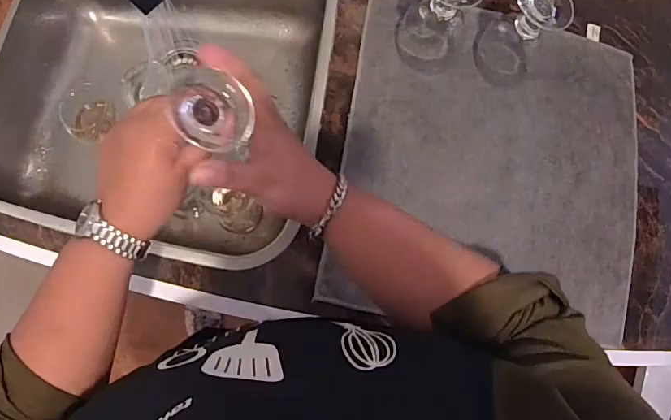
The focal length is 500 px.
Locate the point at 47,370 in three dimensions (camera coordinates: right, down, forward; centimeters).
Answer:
(-20.2, 12.6, 30.9)

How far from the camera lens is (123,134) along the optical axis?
1.138ft

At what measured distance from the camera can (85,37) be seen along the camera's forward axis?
2.379ft

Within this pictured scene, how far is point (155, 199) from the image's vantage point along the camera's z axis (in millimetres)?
349

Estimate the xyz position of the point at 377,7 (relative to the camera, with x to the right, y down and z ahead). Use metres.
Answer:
(0.060, -0.248, 0.590)

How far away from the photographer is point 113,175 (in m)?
0.340

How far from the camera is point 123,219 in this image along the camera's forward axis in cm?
34.3

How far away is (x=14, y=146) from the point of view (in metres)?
0.628

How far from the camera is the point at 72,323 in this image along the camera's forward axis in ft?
1.035

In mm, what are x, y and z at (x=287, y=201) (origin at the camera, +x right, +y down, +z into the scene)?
(-36, -7, 366)

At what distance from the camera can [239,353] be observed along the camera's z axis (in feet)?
0.987

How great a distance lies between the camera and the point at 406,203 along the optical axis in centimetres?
55.1
